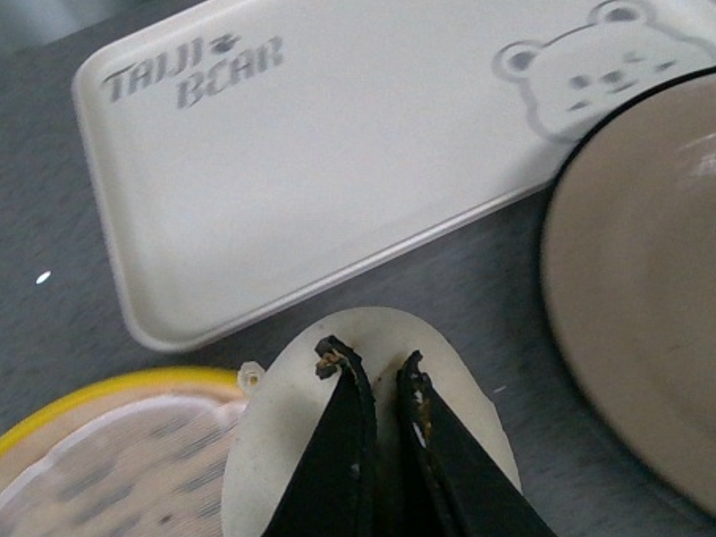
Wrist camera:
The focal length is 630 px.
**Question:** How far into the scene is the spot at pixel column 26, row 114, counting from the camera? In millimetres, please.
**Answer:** 455 millimetres

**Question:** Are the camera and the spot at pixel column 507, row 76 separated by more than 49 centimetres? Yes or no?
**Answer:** no

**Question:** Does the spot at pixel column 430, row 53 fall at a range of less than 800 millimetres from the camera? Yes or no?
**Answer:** yes

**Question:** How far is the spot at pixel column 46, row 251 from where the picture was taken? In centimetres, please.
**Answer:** 37.6 centimetres

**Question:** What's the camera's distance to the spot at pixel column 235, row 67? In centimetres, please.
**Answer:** 43.7 centimetres

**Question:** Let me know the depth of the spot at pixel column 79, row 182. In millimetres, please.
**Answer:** 403 millimetres

